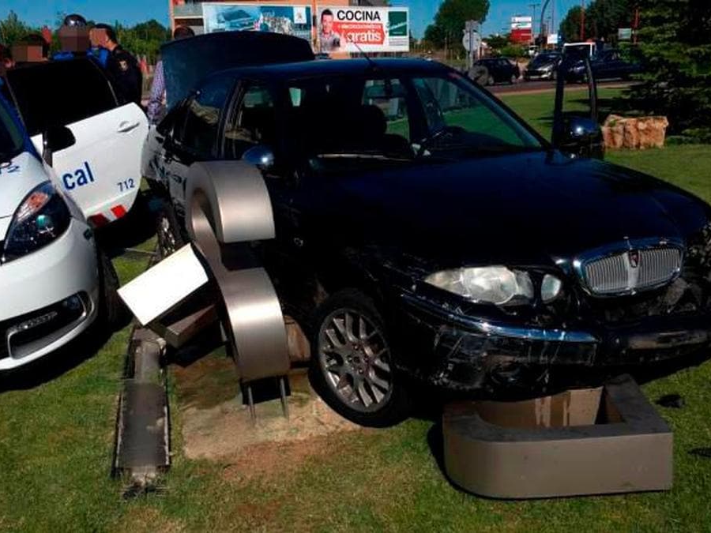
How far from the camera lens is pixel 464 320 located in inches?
113

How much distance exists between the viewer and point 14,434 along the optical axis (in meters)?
3.79

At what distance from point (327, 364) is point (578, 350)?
50.2 inches

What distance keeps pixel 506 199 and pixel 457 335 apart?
80 cm

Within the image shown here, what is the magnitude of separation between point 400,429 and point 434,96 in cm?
204

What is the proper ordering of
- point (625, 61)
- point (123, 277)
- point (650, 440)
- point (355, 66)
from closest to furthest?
point (650, 440) < point (355, 66) < point (123, 277) < point (625, 61)

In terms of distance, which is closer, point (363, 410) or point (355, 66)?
point (363, 410)

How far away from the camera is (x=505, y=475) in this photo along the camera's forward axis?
2816 millimetres

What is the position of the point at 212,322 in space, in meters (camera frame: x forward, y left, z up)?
(4.29, 0.79, -0.31)

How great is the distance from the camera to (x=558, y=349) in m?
2.87

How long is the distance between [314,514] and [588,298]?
4.44 ft

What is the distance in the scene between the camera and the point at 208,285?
4117 mm

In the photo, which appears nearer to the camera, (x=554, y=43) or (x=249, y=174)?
(x=249, y=174)

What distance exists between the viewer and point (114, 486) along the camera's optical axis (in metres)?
3.27

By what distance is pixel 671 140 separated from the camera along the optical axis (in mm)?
12554

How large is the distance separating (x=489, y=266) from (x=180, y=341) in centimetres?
195

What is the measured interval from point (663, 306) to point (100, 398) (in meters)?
2.88

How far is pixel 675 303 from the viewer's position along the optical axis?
3.12 m

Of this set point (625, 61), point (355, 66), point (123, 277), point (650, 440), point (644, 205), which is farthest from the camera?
point (625, 61)

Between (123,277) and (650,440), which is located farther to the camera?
(123,277)

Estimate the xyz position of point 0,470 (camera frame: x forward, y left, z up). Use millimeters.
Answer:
(3473, 1573, -904)

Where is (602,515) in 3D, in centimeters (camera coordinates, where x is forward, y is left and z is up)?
(282, -91, -92)

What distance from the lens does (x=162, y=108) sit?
8898mm
